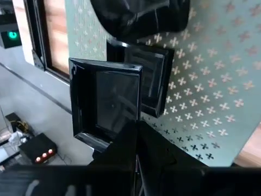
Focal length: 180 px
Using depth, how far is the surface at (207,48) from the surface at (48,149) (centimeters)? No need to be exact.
Approximately 348cm.
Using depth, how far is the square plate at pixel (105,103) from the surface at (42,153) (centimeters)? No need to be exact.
Approximately 342cm.
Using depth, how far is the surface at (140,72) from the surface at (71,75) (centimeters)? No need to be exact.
Approximately 6cm.
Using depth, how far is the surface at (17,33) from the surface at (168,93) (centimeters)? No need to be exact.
Approximately 203cm.
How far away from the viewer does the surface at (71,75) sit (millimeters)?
Approximately 130mm.
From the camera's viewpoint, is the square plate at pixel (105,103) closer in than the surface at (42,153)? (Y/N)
Y.
